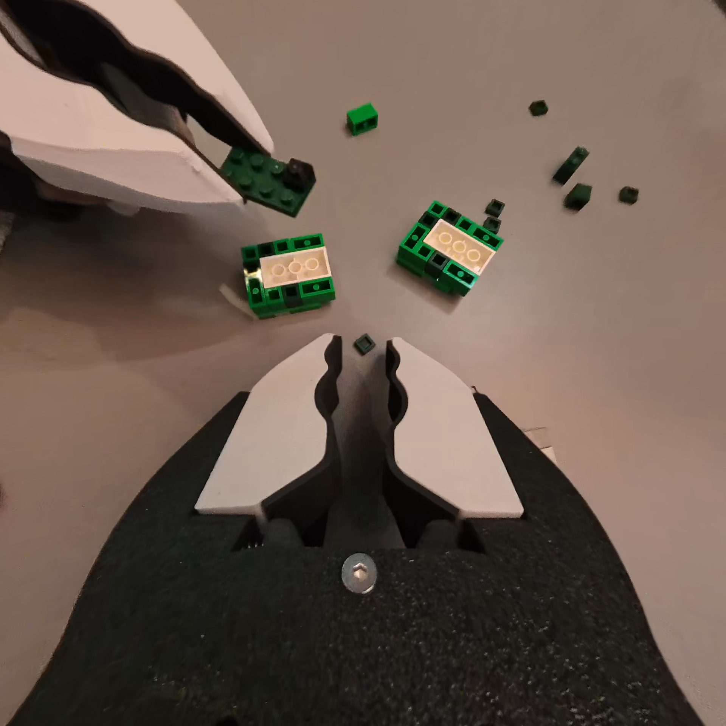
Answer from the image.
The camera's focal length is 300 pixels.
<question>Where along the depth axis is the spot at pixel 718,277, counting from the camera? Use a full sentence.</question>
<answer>The spot at pixel 718,277 lies at roughly 6.4 in from the camera.</answer>
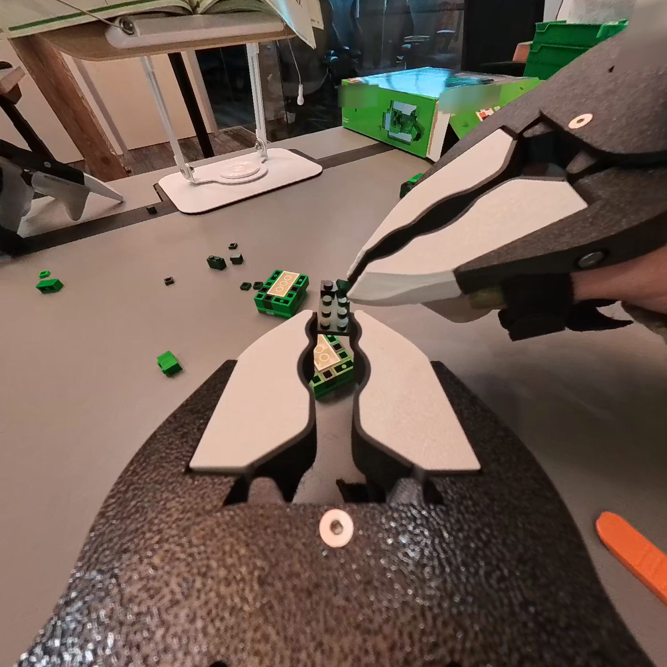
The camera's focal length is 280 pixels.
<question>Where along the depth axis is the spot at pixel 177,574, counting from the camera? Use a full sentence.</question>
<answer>The spot at pixel 177,574 lies at roughly 1.7 in from the camera.</answer>
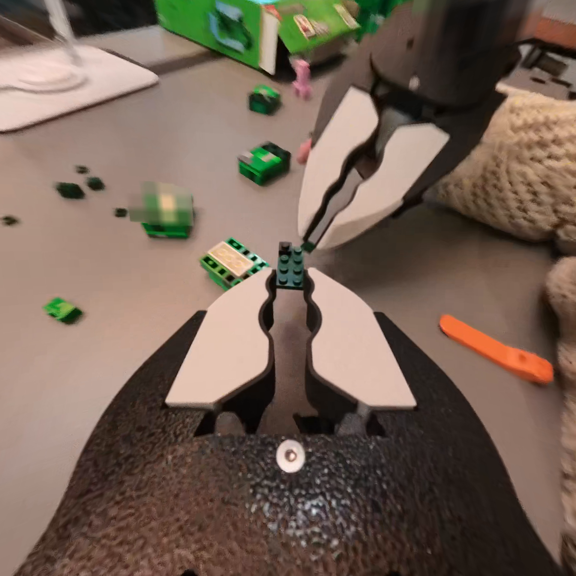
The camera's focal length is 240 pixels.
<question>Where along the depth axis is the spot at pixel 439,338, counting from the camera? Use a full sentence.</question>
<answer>The spot at pixel 439,338 lies at roughly 7.1 in from the camera.</answer>
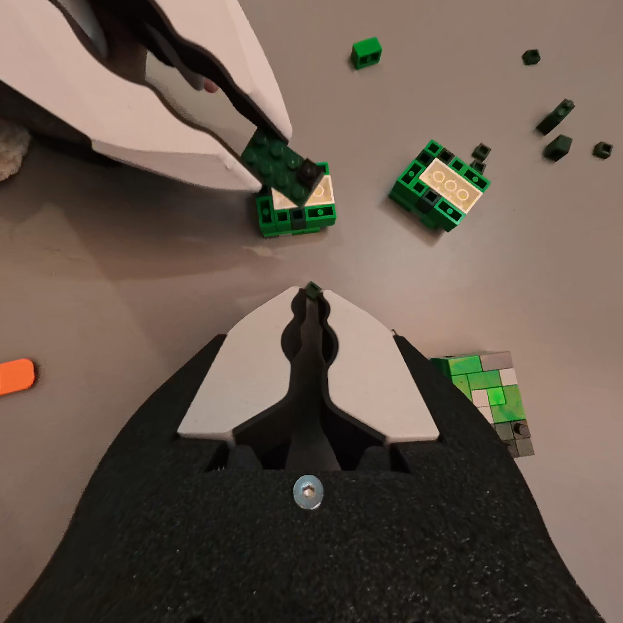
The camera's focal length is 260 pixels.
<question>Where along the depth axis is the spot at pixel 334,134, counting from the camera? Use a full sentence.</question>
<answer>The spot at pixel 334,134 lies at roughly 6.4 in from the camera.</answer>
